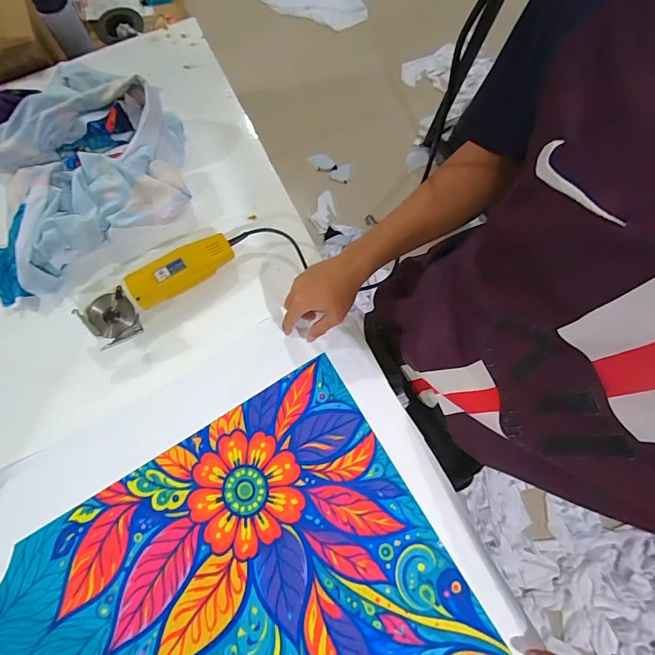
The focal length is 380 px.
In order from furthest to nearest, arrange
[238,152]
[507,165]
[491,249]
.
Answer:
[238,152], [507,165], [491,249]

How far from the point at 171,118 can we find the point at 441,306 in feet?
1.917

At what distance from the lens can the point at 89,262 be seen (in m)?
0.606

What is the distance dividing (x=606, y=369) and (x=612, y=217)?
0.097 meters

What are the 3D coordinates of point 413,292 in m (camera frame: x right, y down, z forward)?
(0.118, -0.051, 0.535)

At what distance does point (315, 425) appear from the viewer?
0.573 m

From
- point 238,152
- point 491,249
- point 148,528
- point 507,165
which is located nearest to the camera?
point 491,249

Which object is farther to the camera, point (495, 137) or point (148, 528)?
point (148, 528)

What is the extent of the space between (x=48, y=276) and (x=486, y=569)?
77.5cm

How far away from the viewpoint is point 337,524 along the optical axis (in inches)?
21.49

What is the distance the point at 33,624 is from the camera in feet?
1.623

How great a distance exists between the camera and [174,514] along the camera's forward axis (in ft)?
1.758

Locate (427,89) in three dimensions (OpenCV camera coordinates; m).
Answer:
(0.460, -1.114, 1.709)

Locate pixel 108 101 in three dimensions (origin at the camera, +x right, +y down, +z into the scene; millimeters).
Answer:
(-368, -379, 575)

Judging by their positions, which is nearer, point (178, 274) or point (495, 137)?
point (495, 137)

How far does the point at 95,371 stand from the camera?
56.5cm

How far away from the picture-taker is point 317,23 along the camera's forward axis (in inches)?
70.42

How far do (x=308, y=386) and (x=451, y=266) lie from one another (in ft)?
0.882

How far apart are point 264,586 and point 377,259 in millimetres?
455

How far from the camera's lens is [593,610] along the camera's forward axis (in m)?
1.273

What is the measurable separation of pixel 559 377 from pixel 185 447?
47.6 centimetres

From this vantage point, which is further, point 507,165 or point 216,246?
point 216,246

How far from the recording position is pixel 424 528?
0.558m
